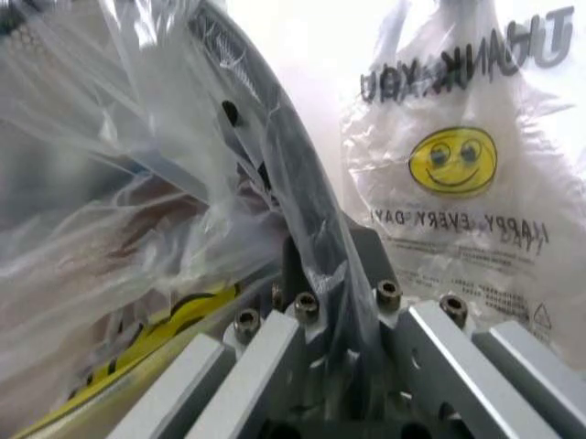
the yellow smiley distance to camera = 0.369 metres.
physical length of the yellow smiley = 0.102 metres.
